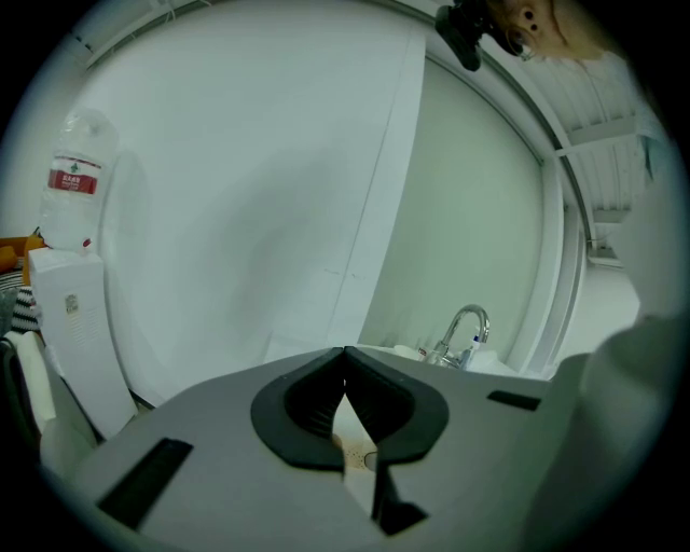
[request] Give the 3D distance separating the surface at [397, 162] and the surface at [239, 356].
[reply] Approx. 28.4 inches.
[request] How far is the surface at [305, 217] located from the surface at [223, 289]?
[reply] Approx. 11.2 inches.
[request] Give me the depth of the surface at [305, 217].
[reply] Approx. 15.1 inches.
